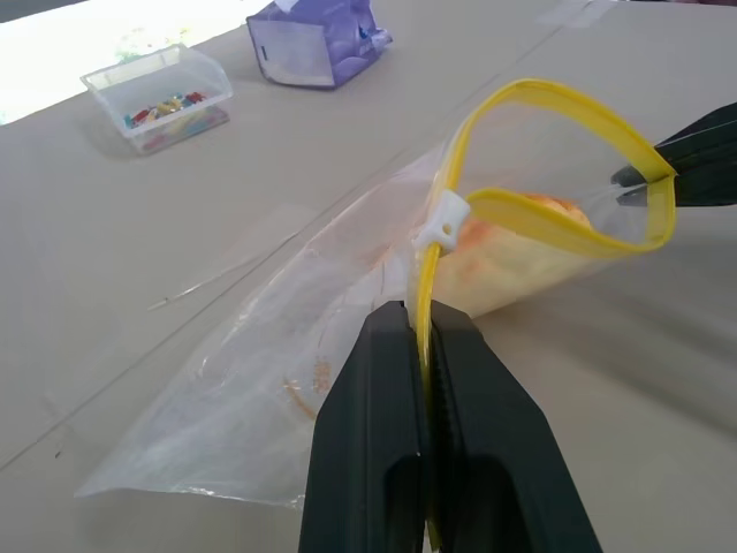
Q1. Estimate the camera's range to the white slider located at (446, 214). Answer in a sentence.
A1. The photo places the white slider located at (446, 214) at a depth of 8.7 centimeters.

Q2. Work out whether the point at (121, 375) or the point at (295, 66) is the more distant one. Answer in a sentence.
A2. Given the point at (121, 375) and the point at (295, 66), the farther one from the lens is the point at (295, 66).

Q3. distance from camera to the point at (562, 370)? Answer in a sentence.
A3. From the viewpoint of this photo, the point at (562, 370) is 19.6 centimeters away.

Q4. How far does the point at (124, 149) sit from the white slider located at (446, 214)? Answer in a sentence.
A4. The real-world distance between the white slider located at (446, 214) and the point at (124, 149) is approximately 38.8 centimeters.

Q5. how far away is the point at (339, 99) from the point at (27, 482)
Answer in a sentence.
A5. Between the point at (27, 482) and the point at (339, 99), the distance is 35.3 centimeters.

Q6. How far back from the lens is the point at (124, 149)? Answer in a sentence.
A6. Along the camera's viewing axis, the point at (124, 149) is 38.7 centimeters out.

